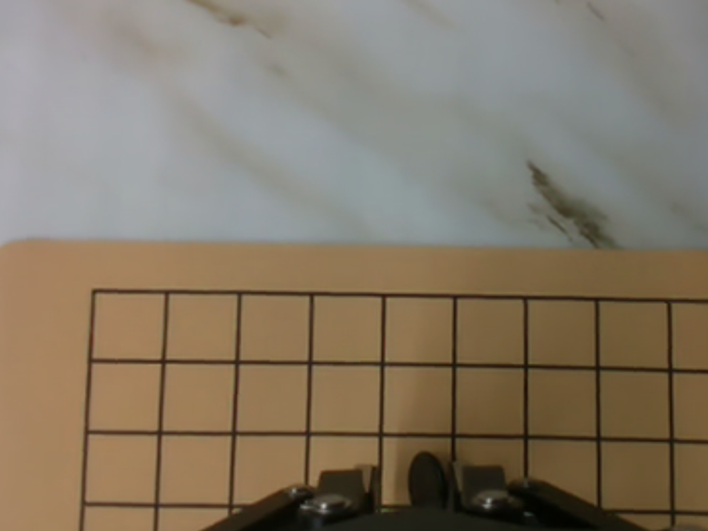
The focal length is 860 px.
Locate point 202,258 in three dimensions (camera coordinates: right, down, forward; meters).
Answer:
(-0.049, -0.002, 0.286)

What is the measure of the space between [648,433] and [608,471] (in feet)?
0.059

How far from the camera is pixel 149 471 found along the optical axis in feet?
0.925

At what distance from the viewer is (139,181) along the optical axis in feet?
0.950

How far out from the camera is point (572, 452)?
10.78 inches

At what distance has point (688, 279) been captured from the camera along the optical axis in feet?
0.905

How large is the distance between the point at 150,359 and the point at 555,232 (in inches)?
5.44

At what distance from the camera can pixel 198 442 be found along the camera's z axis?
0.281 m

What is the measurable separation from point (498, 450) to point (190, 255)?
0.118m

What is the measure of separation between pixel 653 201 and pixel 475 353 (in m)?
0.079

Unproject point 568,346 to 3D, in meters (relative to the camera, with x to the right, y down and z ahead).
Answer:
(0.070, 0.026, 0.276)

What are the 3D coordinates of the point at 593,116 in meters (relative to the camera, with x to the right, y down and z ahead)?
(0.081, -0.050, 0.282)

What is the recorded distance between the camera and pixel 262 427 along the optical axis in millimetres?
280

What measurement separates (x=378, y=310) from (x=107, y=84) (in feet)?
0.385

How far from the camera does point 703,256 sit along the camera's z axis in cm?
27.6

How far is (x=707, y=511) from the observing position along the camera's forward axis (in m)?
0.270

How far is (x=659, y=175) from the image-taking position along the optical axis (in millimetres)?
280

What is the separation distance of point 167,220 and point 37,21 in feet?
0.264
